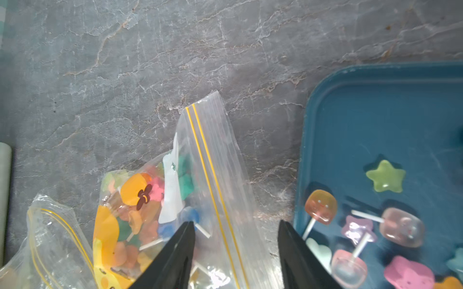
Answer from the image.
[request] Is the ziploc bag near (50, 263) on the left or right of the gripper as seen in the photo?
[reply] left
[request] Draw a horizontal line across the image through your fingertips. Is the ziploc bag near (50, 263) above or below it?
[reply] below
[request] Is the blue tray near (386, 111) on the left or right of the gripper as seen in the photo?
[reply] right
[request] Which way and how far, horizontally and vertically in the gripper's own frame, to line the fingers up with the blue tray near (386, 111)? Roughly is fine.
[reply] right: 12 centimetres, up: 5 centimetres
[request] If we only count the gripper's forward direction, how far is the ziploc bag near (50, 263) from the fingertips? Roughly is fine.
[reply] 7 centimetres
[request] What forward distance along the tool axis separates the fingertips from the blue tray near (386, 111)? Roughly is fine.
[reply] 6 centimetres
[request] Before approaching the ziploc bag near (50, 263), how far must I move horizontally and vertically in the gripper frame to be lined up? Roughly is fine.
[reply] left: 27 centimetres, down: 17 centimetres
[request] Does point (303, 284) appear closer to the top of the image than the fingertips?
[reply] no
